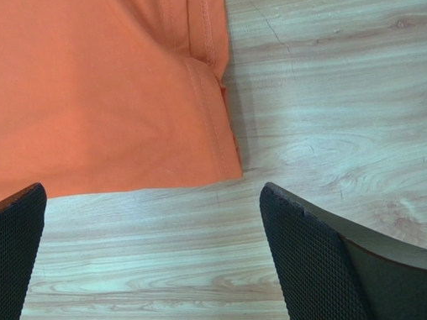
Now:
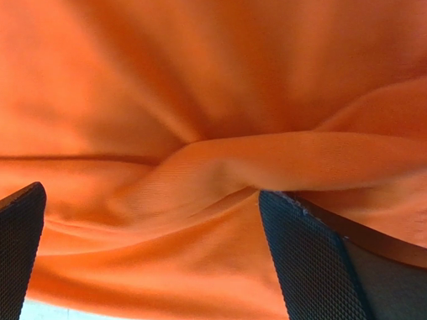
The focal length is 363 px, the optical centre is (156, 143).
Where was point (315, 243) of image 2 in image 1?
on the gripper
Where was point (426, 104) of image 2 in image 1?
out of view
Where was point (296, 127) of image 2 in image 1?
out of view
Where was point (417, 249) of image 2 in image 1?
on the gripper
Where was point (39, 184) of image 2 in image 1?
on the gripper
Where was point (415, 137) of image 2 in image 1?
out of view
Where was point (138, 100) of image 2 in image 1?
out of view
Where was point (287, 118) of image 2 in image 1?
out of view
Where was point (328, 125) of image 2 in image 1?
out of view
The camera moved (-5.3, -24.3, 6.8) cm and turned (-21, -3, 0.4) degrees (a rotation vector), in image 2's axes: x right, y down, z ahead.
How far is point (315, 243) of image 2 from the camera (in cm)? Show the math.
Same point in image 1: it moves with the camera, so can't triangulate
Depth by eye ≈ 9.9 cm
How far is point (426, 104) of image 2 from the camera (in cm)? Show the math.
Same point in image 1: out of view, so can't triangulate
Depth by eye ≈ 11.5 cm
